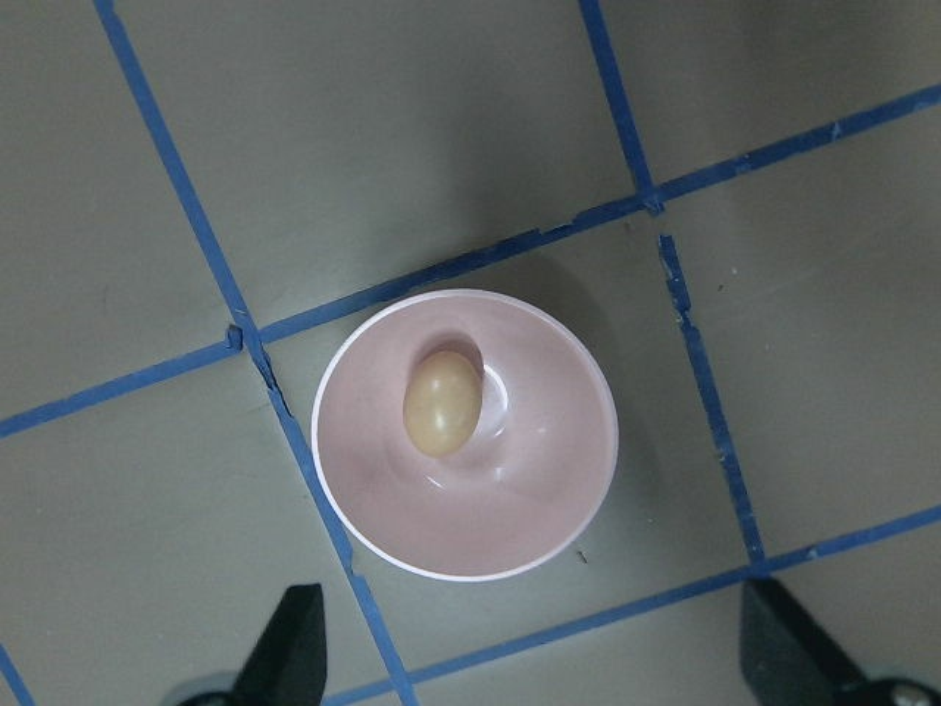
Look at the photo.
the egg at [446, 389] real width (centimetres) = 4.2
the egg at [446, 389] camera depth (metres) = 0.366
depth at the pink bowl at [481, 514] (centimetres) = 37.8
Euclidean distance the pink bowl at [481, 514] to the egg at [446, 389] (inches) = 2.9
